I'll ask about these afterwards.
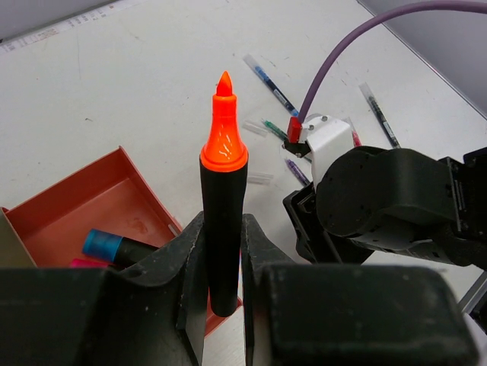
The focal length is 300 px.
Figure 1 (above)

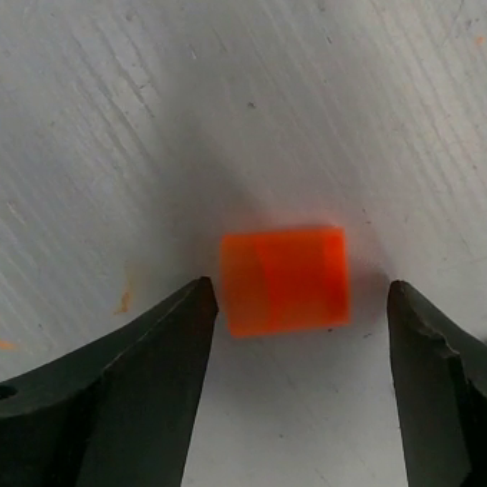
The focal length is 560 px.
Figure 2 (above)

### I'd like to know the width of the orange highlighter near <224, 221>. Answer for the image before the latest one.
Maybe 1.5cm.

